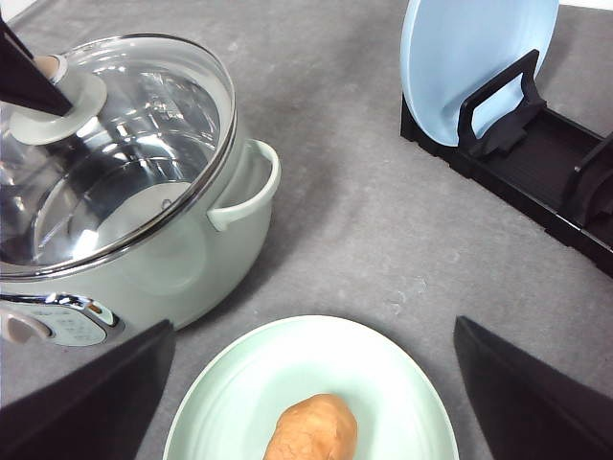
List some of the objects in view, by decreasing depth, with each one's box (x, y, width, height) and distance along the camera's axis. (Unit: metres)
light green electric pot: [0, 34, 281, 312]; 0.439 m
black dish rack: [400, 50, 213, 227]; 0.422 m
light blue plate: [400, 0, 158, 147]; 0.397 m
light green plate: [164, 316, 295, 144]; 0.332 m
orange bread roll: [263, 394, 94, 66]; 0.273 m

